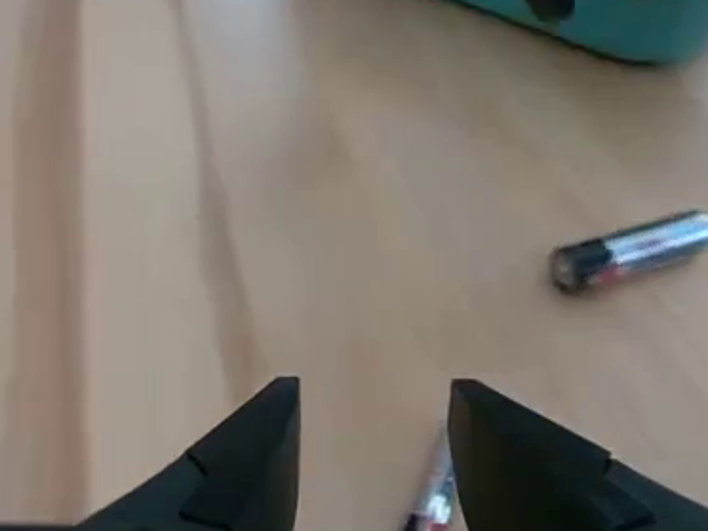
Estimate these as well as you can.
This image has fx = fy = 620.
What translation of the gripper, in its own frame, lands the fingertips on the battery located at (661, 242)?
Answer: 0.094 m to the right, then 0.004 m up, then 0.085 m forward
